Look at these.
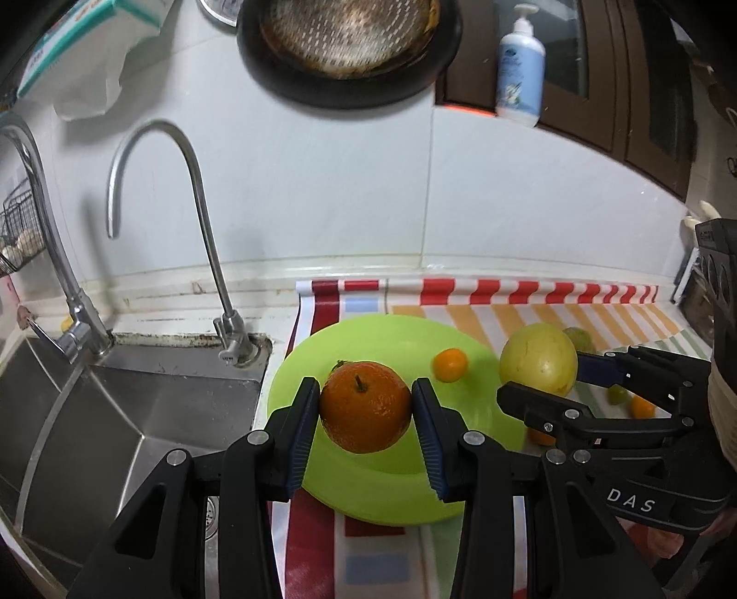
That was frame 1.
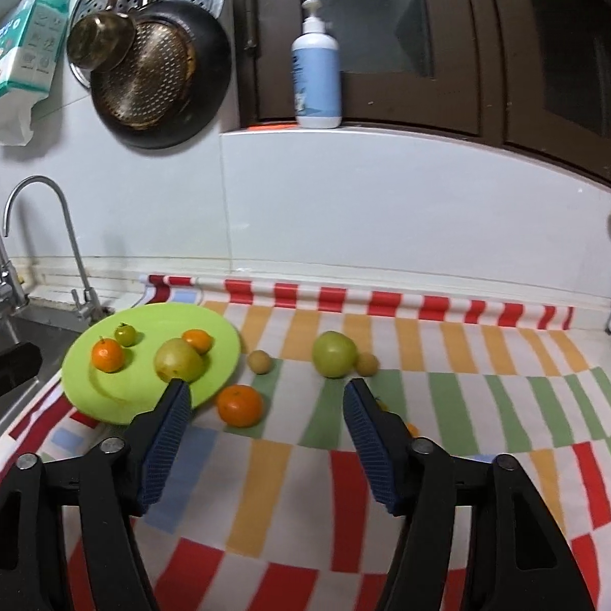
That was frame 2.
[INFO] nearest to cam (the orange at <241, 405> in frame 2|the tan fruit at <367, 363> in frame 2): the orange
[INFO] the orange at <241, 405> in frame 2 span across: 4 cm
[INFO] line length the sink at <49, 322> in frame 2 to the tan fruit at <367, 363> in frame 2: 53 cm
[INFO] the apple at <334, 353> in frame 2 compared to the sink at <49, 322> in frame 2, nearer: the apple
